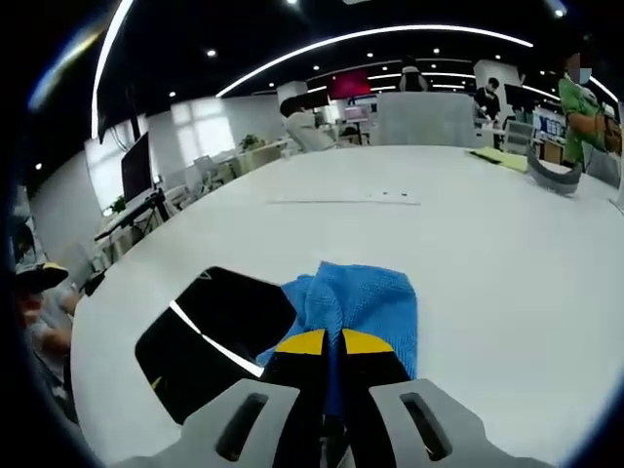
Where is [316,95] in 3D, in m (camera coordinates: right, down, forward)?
(-0.151, -2.595, 3.022)

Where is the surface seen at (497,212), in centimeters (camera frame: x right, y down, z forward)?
(24.3, -3.8, 21.0)

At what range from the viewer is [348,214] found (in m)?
0.287

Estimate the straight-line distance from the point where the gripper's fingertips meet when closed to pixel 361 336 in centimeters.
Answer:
3.3

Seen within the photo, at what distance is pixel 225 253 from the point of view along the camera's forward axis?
0.271m

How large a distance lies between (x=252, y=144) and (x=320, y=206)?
3.945m

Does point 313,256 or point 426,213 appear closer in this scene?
point 313,256

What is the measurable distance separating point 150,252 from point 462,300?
582 millimetres

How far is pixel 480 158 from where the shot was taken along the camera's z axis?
17.82 inches

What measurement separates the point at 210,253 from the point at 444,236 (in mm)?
321

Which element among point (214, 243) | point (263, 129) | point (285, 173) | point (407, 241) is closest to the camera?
point (407, 241)

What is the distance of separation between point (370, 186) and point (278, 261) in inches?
9.27

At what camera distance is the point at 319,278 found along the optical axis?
13.8cm

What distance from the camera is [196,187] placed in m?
3.381

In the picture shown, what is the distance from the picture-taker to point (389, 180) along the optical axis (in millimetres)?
381

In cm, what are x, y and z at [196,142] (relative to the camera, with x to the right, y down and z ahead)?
(-289.3, -217.2, 357.5)

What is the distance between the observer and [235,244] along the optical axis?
11.28 inches

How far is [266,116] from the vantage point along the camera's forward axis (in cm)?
495.2

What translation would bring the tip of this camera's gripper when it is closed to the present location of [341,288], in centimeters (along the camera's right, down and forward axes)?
(0.0, -2.4, 0.1)

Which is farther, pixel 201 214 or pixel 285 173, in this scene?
pixel 285 173

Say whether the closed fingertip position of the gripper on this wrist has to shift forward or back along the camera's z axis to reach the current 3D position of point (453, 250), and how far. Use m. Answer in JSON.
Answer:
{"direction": "forward", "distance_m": 0.049}

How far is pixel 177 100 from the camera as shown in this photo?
114.92 inches

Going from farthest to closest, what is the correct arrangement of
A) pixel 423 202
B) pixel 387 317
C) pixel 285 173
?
pixel 285 173 > pixel 423 202 > pixel 387 317

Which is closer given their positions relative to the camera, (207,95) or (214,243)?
(214,243)

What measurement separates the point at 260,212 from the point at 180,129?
4789 millimetres

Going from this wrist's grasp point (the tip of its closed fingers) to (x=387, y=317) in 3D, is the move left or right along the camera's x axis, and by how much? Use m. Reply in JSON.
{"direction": "right", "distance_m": 0.027}

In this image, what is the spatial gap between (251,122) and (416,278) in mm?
5859
